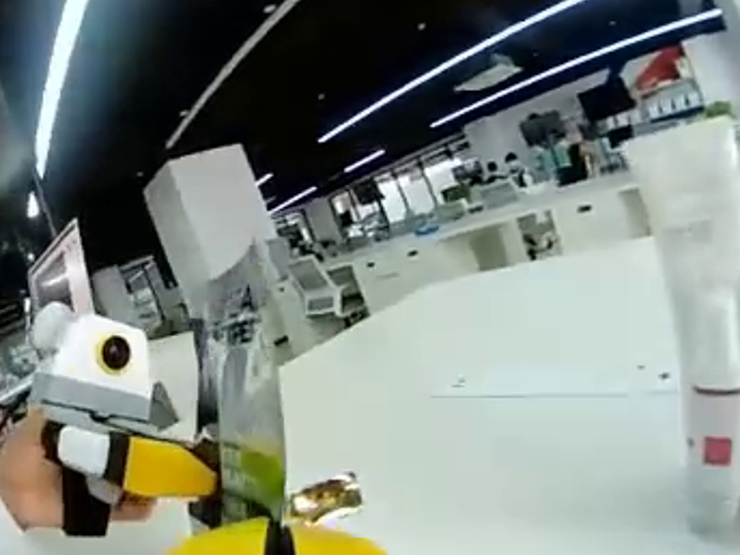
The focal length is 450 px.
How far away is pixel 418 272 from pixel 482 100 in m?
3.240

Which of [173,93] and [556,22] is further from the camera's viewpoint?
[556,22]

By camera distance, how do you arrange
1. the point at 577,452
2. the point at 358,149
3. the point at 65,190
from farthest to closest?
the point at 358,149 → the point at 65,190 → the point at 577,452

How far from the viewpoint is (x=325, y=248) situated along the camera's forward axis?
5.028 m

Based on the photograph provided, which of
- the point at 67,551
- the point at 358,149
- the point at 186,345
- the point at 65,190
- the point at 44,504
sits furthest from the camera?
the point at 358,149

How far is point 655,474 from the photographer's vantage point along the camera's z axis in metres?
0.216

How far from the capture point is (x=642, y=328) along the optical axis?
0.418 metres

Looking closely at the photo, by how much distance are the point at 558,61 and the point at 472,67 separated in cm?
108.1

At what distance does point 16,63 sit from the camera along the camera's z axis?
6.158 ft

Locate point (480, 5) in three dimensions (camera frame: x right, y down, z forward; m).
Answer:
(1.145, -2.540, 3.616)

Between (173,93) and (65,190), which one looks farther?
(65,190)

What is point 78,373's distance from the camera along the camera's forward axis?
228 mm

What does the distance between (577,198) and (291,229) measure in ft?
11.627

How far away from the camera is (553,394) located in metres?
0.368

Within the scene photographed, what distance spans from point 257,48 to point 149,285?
10.010ft

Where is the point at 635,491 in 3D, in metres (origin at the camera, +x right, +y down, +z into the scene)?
(0.163, 0.116, 0.211)

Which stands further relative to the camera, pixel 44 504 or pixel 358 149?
pixel 358 149

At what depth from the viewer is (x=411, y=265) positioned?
2.875 m

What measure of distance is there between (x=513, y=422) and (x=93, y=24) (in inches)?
118.14

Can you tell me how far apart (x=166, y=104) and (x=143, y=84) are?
1.506 feet

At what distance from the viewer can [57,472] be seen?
0.208m

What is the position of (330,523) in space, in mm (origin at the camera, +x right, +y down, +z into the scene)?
(-23, 177, 292)

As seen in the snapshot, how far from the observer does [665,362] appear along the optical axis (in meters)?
0.334
